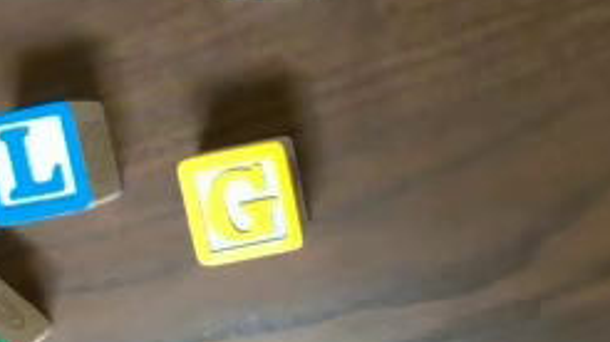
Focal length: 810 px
Set the gripper width for the yellow block at pixel (239, 182): how wide is it? [centimeters] Round it. Write numbers in words.
Answer: three centimetres
